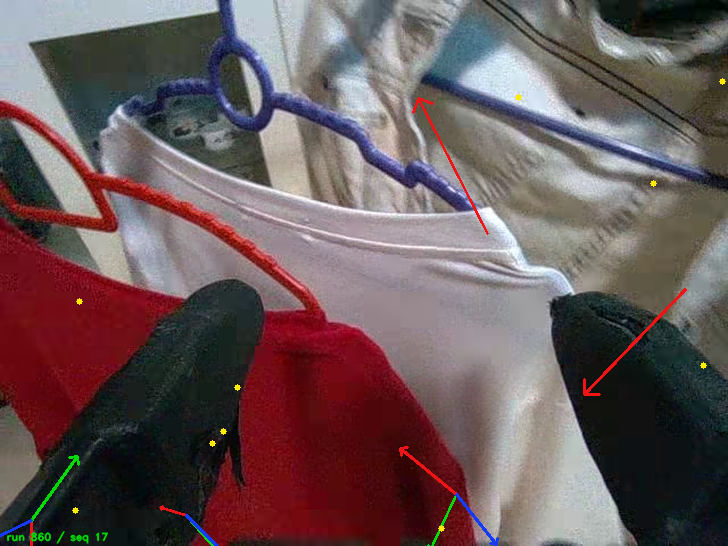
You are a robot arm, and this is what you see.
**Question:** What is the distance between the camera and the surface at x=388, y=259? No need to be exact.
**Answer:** 230 mm.

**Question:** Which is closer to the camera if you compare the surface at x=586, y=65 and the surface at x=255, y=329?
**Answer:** The surface at x=255, y=329.

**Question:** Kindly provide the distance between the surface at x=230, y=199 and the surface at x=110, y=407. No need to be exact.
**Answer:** 209 mm.

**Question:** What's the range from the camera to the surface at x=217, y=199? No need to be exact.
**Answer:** 262 mm.

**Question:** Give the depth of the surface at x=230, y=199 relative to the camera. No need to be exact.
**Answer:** 256 mm.

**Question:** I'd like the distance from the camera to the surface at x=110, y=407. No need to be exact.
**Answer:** 61 mm.

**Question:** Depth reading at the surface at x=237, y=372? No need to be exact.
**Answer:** 86 mm.

